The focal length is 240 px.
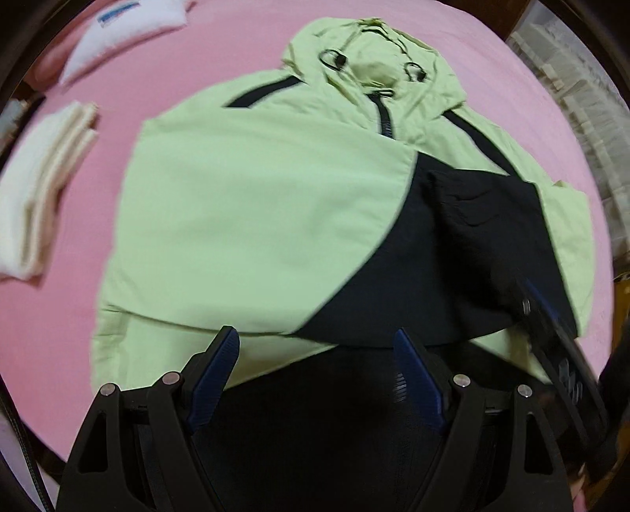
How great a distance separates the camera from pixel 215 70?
8.49 inches

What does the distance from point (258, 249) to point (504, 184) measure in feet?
0.848

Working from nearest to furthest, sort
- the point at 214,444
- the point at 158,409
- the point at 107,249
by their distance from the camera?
the point at 158,409 < the point at 214,444 < the point at 107,249

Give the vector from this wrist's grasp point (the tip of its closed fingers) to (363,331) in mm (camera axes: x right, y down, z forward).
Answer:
(34, 8, 26)

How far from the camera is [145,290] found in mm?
152

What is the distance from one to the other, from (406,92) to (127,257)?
12.97 inches

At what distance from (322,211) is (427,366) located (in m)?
0.126

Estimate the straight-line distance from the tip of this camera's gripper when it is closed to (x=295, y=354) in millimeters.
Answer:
34

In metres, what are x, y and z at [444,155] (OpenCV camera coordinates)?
(0.130, -0.110, 0.197)

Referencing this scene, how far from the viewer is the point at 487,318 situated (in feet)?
0.537

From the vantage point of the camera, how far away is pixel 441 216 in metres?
0.182

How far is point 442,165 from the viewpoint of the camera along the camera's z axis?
7.65 inches

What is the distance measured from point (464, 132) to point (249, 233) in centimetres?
26.0

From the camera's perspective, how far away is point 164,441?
0.042 m

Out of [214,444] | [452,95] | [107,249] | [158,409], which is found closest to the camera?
[158,409]

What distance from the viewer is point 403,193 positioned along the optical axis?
0.595ft

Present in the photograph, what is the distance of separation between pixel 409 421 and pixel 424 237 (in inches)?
5.64

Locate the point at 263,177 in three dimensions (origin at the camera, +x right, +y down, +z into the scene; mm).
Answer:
(-37, -68, 174)

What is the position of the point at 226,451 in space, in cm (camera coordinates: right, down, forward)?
(-6.3, 13.3, 13.0)

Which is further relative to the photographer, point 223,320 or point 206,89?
point 206,89

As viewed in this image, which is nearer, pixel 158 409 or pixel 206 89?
pixel 158 409

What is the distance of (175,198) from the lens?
6.68 inches

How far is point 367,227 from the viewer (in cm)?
17.3

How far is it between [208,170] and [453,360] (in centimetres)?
24.8

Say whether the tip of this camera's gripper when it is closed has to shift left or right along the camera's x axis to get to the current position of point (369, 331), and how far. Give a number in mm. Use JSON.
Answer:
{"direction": "right", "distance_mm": 38}

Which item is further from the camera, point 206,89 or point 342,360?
point 206,89

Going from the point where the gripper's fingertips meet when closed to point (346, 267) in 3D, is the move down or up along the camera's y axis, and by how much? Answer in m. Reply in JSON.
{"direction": "up", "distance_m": 0.035}
